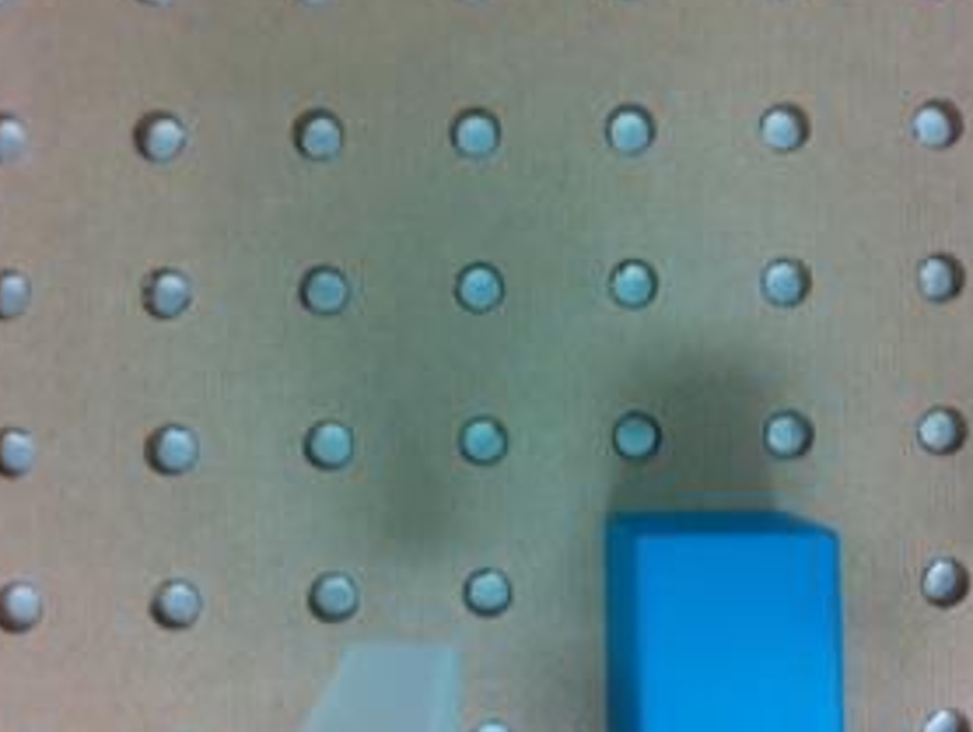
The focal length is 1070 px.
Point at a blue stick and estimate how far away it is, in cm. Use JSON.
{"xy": [729, 670], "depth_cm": 14.9}
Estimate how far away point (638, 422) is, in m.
0.179
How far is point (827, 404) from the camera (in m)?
0.178
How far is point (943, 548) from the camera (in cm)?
17.9
